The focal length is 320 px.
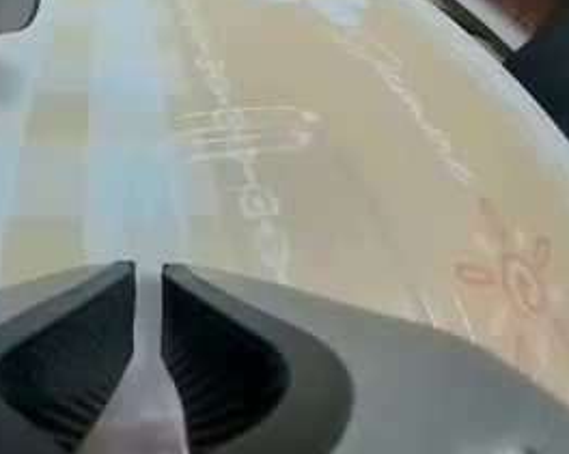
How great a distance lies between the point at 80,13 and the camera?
158 mm

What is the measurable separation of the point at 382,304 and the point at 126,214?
0.115 metres

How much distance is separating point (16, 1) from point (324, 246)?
170mm

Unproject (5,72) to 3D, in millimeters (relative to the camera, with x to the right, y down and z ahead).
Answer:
(-145, -74, 115)

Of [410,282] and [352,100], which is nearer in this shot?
[410,282]

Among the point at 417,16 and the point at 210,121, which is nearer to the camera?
the point at 210,121

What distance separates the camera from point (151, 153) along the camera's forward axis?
13.8 cm

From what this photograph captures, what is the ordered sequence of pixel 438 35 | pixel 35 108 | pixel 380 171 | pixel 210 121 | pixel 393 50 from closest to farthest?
1. pixel 35 108
2. pixel 210 121
3. pixel 380 171
4. pixel 393 50
5. pixel 438 35

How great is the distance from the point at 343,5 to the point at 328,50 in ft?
0.403

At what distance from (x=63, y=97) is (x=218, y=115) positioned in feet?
0.277

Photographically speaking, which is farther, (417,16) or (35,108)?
(417,16)

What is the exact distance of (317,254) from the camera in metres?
0.153

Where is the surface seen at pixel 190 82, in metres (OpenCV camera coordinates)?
(-0.050, -0.081, 0.169)

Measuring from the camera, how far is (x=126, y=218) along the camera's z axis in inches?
4.72

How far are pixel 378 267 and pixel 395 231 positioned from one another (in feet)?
0.083

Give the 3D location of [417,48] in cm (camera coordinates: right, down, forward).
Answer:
(15.2, -17.1, 32.3)

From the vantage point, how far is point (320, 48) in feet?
0.802

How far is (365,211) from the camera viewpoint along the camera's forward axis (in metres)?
0.176

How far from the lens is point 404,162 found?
21.0cm

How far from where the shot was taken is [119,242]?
115 mm

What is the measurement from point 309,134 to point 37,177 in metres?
0.144

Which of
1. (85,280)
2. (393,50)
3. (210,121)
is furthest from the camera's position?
(393,50)

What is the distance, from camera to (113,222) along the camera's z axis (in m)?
0.117
